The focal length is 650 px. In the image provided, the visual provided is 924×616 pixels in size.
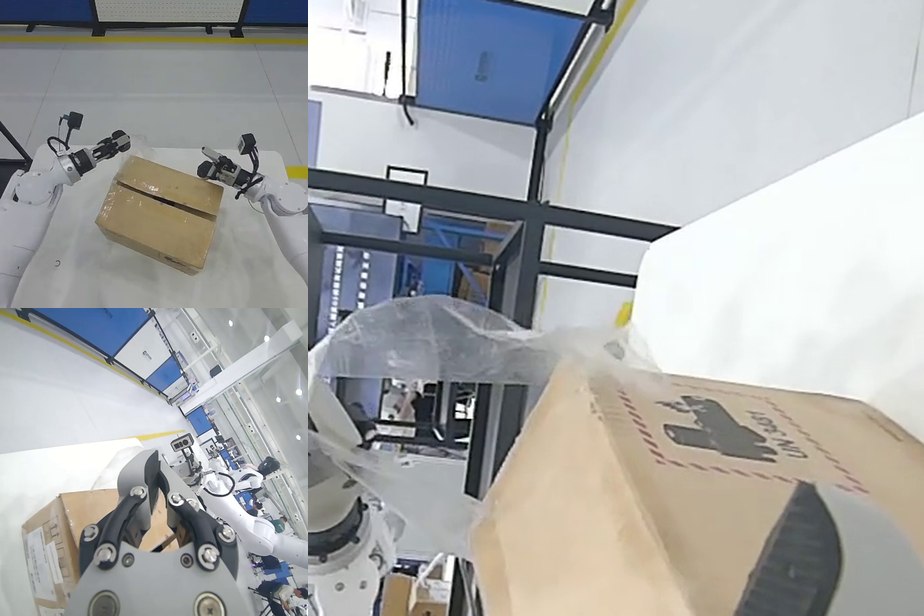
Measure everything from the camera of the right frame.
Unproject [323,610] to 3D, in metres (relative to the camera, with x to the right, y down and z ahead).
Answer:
(-0.197, 0.206, 0.400)

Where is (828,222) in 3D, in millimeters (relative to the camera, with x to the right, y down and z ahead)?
(128, -47, 440)

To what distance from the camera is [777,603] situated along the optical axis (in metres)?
0.088

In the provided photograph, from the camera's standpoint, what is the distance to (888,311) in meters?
0.371

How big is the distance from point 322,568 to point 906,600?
1.316ft

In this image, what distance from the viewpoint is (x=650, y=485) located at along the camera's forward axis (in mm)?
197

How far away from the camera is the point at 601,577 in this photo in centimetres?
18.1

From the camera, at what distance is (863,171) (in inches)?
16.42

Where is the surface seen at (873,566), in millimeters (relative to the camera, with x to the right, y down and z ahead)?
(32, 32, 82)

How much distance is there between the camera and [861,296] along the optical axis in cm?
39.6

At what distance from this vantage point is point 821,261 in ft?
1.443

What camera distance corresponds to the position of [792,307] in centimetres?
46.3

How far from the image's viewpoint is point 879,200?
1.303 ft
